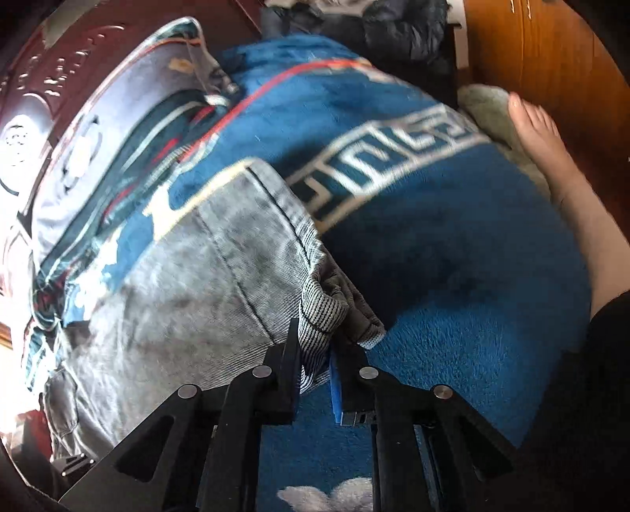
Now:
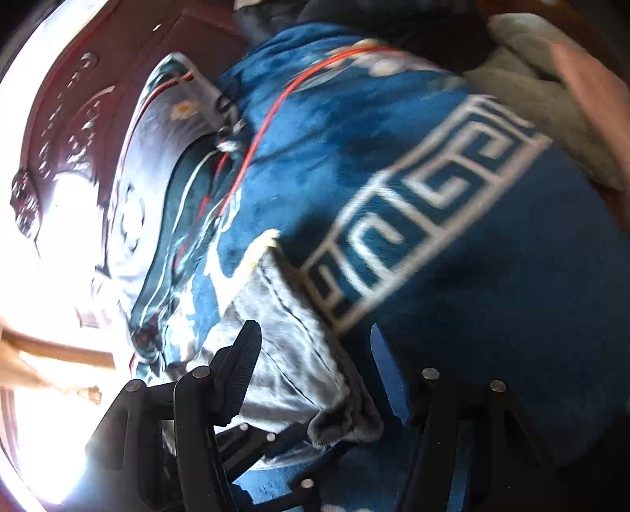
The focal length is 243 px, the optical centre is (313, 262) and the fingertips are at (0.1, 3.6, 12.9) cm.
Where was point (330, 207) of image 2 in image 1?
[322, 140]
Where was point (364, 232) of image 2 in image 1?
[356, 153]
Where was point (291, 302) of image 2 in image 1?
[280, 190]
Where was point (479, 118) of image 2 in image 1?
[444, 116]
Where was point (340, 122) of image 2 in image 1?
[339, 95]
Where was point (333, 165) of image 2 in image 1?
[329, 116]
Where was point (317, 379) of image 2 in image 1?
[284, 282]
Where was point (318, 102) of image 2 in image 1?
[321, 81]
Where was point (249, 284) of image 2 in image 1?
[227, 183]
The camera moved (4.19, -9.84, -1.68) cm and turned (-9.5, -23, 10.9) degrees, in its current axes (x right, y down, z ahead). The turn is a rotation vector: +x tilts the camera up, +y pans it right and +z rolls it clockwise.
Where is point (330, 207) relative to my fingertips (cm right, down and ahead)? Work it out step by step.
Match in image 1: (322, 140)
Lens distortion: too large to triangulate
Estimated depth ≈ 17.0 cm
Right of the camera = (x - centre x) × depth / focal length = (330 - 313) × 17.0 / 243 = 1.2 cm
Down from the camera = (y - centre y) × depth / focal length = (207 - 262) × 17.0 / 243 = -3.8 cm
Offset = (right, down, depth) - fingertips = (1.2, -3.8, 17.0) - (0.1, 3.6, 12.9) = (1.1, -7.4, 4.1) cm
Is that point where the fingertips would close? no
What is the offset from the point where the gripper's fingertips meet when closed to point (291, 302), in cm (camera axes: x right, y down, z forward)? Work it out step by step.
Match in image 1: (280, 190)
Lens distortion: small
With the camera's turn undone = (280, 190) rotated by (9.5, 23, -10.9) degrees = (361, 140)
Parallax in y = 140 - 302 = -162 px
Pixels from centre = 140 - 262 = -122 px
Depth = (focal length × move down - pixels from centre × move ahead) / parallax = (243 × (-9.84) - (-122) × (-1.68)) / (-162) = (-2391.12 - 204.96) / (-162) = -2596.08 / (-162) = 16.0 cm
Right of the camera = (x - centre x) × depth / focal length = (291 - 313) × 16.0 / 243 = -1.4 cm
Down from the camera = (y - centre y) × depth / focal length = (302 - 262) × 16.0 / 243 = 2.6 cm
Offset = (right, down, depth) - fingertips = (-1.4, 2.6, 16.0) - (0.1, 3.6, 12.9) = (-1.5, -1.0, 3.1) cm
Is that point where the fingertips would close? no
